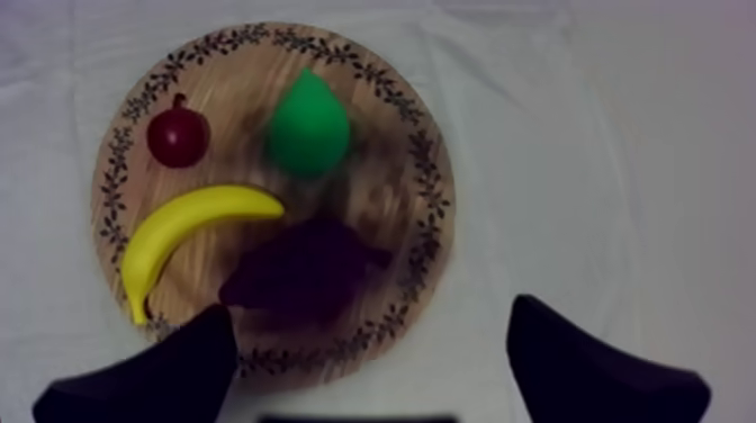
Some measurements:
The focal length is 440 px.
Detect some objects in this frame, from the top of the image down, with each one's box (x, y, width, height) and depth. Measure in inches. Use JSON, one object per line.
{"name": "round wooden board", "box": [91, 22, 363, 370], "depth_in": 14.3}
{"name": "green pear", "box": [267, 69, 83, 109], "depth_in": 12.0}
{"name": "red cherry", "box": [147, 93, 62, 75], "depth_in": 11.4}
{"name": "yellow banana", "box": [122, 186, 162, 138], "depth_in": 11.2}
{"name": "purple eggplant", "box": [219, 217, 173, 106], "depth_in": 11.7}

